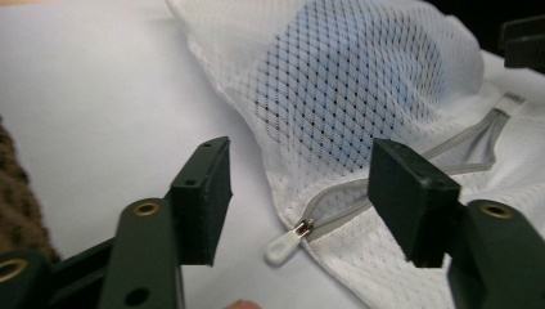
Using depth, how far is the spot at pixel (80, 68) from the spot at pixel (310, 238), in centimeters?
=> Approx. 22.5 cm.
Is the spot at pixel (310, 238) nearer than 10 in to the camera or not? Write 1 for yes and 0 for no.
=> 1
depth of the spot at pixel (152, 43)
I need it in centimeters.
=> Approx. 26.8 cm.
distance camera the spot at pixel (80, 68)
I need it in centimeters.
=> Approx. 22.7 cm.
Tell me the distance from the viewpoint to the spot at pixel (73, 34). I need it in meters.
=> Approx. 0.261 m.
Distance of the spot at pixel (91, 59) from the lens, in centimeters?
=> Approx. 23.7 cm.
